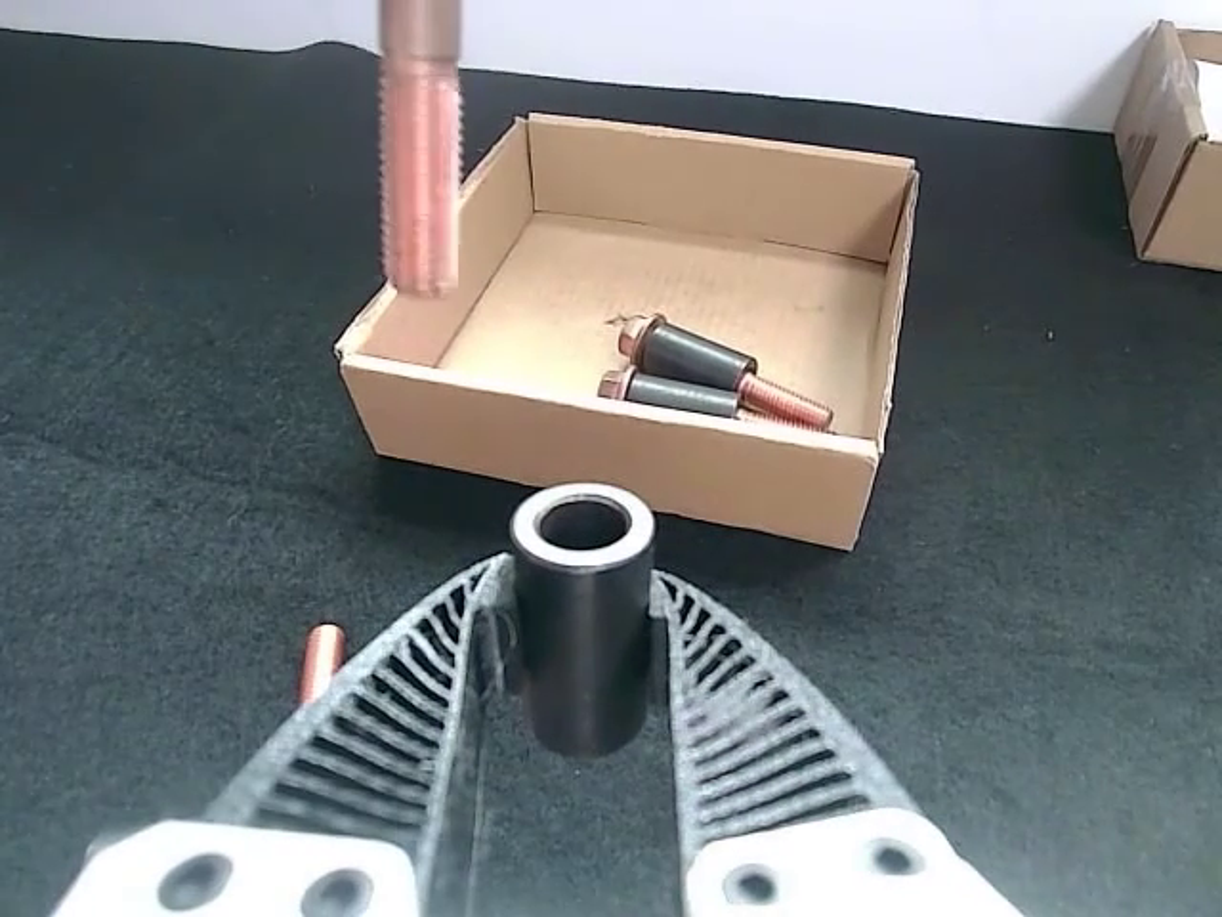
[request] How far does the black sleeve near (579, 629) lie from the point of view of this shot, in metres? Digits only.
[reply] 0.112
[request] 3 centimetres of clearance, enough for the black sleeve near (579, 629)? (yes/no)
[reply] yes
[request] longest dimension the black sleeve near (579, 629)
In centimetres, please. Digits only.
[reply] 3.9
